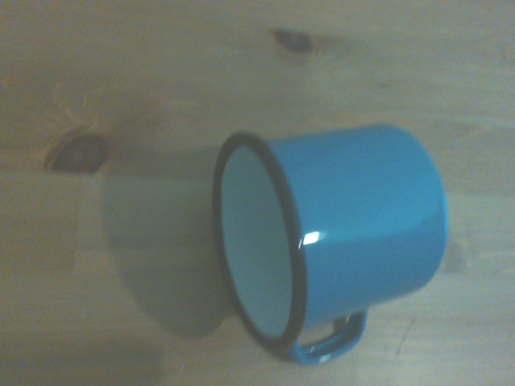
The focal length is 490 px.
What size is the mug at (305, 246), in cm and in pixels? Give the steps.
Actual span ~ 11.3 cm
Opposite edges: (218, 251), (446, 238)
Span in pixels = sqrt((446 - 218)**2 + (251 - 238)**2) = 228 px
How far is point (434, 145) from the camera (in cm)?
31.7
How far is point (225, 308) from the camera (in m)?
0.262
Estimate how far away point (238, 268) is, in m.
0.250
